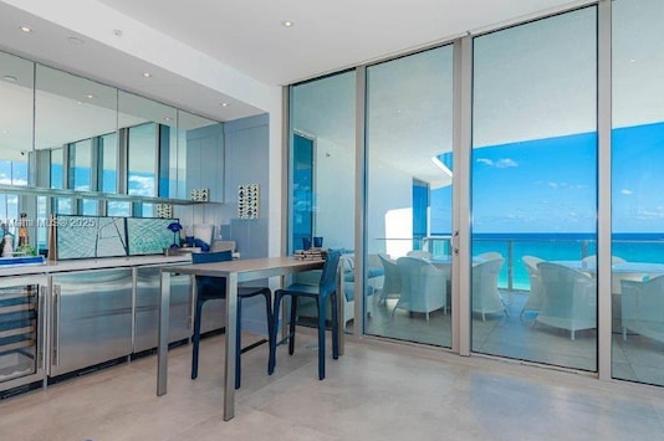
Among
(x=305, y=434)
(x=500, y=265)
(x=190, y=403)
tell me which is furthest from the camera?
(x=500, y=265)

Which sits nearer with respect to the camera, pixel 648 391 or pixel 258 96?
pixel 648 391

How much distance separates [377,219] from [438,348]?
1.35m

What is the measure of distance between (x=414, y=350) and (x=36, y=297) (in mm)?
3091

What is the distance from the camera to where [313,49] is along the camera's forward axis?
3.48 meters

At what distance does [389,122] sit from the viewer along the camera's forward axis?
3778 millimetres

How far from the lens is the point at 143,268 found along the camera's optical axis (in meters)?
3.40

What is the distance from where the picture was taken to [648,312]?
8.91 feet

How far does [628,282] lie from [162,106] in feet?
14.6

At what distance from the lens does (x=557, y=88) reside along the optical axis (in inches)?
118

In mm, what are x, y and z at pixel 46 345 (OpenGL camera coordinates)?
(-2079, -916, -2749)

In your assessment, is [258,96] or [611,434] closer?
[611,434]

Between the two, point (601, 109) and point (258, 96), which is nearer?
point (601, 109)

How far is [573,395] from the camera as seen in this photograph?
2667mm

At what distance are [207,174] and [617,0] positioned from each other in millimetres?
4089

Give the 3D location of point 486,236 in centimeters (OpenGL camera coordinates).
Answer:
(134, -14, -328)

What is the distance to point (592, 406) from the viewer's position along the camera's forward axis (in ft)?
8.19

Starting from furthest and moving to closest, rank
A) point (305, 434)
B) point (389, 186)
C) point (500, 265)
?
point (389, 186), point (500, 265), point (305, 434)

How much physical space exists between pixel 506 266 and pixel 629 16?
6.63 ft

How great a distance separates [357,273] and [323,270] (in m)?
0.97

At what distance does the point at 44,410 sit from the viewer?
241 centimetres

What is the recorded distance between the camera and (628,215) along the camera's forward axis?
2750 millimetres

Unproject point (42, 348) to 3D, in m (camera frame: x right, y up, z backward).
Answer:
(-2.10, -0.93, -2.73)
